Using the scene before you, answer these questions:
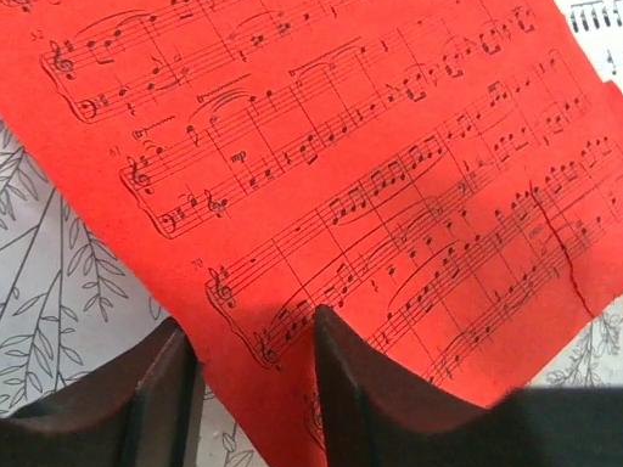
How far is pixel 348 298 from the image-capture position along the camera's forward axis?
0.166 meters

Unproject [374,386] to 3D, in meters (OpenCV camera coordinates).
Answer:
(0.010, 0.025, 0.085)

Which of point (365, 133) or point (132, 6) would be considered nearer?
point (132, 6)

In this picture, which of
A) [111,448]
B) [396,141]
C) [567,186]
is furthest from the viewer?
[567,186]

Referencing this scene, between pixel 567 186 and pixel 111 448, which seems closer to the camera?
pixel 111 448

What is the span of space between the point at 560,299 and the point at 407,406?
5.94 inches

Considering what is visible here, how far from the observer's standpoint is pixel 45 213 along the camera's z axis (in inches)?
5.40

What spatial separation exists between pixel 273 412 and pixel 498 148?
125 millimetres

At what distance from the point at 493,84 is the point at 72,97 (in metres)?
0.148

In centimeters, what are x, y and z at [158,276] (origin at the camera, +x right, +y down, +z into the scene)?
(-4.3, 1.2, 14.2)

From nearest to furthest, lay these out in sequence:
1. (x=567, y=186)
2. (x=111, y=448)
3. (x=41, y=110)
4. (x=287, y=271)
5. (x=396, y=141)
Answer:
(x=111, y=448)
(x=41, y=110)
(x=287, y=271)
(x=396, y=141)
(x=567, y=186)

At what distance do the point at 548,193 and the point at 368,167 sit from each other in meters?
0.078

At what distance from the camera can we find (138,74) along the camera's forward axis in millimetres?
147

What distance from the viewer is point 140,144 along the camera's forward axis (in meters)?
0.145

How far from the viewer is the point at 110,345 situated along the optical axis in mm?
140

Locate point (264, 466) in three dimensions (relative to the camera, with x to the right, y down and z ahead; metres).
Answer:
(-0.014, 0.070, 0.154)

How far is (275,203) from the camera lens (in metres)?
0.160

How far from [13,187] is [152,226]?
0.038m

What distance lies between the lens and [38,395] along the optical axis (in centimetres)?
13.1

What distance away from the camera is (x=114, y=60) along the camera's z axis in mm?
145

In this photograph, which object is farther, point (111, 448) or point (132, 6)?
point (132, 6)

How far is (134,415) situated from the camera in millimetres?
73

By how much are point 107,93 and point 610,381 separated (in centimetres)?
21.3
